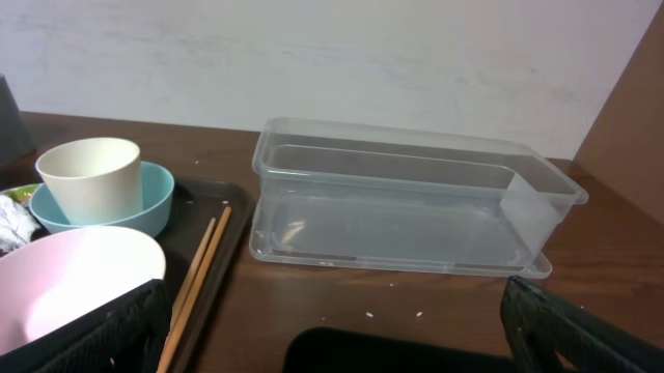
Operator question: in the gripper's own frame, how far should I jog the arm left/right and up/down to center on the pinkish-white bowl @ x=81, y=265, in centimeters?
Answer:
Left by 20.7 cm; down by 10.5 cm.
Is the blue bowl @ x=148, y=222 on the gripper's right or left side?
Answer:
Left.
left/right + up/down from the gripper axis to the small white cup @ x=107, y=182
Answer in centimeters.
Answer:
Left by 19.4 cm; down by 4.8 cm.
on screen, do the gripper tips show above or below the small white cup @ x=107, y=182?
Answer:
Below.
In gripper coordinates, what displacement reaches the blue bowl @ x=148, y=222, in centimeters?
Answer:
Left by 17.6 cm; down by 9.7 cm; forward by 20.7 cm.
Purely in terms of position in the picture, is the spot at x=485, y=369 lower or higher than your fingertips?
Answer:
Lower.
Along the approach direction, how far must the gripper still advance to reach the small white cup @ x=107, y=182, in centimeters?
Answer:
19.1 cm.
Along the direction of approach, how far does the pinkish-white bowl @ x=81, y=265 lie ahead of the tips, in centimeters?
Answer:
15.1 cm.
